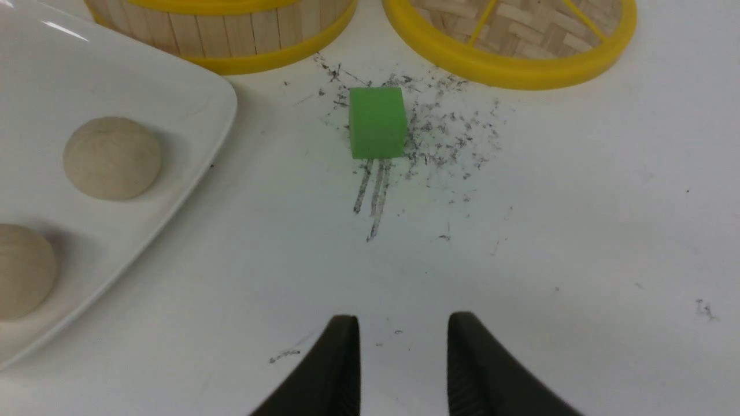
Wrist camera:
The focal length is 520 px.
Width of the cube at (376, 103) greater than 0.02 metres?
Yes.
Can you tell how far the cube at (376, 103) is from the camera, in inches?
I'd estimate 13.4 inches.
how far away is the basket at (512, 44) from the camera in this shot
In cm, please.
Depth: 40.4 centimetres.
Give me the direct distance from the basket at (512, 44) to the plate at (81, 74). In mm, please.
roughly 315 millimetres
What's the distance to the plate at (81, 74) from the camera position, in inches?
Around 14.6 inches.
